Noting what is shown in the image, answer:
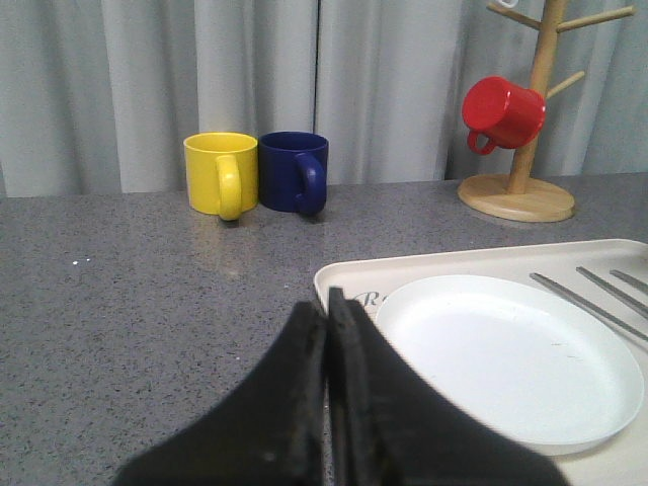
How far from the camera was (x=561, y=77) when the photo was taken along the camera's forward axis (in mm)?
724

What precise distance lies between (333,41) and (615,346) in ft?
1.498

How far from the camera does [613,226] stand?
24.23 inches

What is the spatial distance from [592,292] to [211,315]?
1.149 feet

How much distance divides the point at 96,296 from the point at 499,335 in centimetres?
34.1

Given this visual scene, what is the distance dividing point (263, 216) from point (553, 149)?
47.4 centimetres

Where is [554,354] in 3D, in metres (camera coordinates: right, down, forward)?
(0.176, 0.103, 0.383)

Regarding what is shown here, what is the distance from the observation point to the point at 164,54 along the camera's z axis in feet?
2.026

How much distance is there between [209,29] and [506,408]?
0.509m

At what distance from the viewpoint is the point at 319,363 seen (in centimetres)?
9.7

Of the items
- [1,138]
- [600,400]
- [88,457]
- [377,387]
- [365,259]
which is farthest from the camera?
[1,138]

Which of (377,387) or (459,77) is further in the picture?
(459,77)

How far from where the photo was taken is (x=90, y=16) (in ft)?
1.945

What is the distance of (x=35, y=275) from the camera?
0.461 metres

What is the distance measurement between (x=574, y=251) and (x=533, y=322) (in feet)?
0.532

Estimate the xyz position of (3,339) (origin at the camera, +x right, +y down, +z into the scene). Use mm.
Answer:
(-243, 90, 378)

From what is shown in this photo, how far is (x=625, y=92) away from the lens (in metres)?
0.771

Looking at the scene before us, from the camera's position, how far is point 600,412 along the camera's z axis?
33.0cm

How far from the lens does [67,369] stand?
1.153 ft

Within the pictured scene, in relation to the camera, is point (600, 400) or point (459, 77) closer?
point (600, 400)

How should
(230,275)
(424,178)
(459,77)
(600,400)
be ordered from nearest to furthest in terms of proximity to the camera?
(600,400), (230,275), (459,77), (424,178)

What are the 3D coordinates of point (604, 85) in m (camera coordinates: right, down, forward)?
(0.413, -0.199, 0.739)

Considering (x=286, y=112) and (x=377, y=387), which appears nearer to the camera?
(x=377, y=387)
